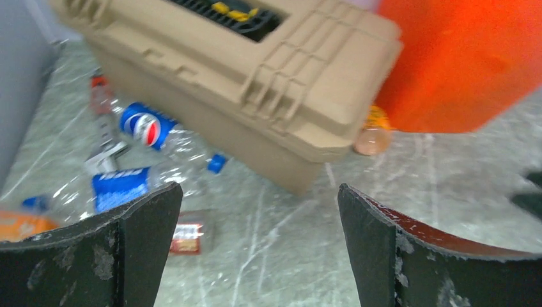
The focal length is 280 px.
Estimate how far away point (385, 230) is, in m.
0.088
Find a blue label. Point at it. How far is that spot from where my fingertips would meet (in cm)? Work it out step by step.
Where the fingertips would meet: at (258, 187), depth ~ 14.9 cm
Blue label: at (146, 124), depth ~ 41.8 cm
Ahead = object depth - fingertip depth = 41.8 - 14.9 = 26.9 cm
Right of the fingertips ~ -18.3 cm
Down from the fingertips ~ -6.4 cm
Total distance = sqrt(ahead**2 + right**2 + down**2) = sqrt(26.9**2 + (-18.3)**2 + (-6.4)**2) = 33.2 cm
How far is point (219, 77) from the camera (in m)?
0.306
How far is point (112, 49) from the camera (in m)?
0.351
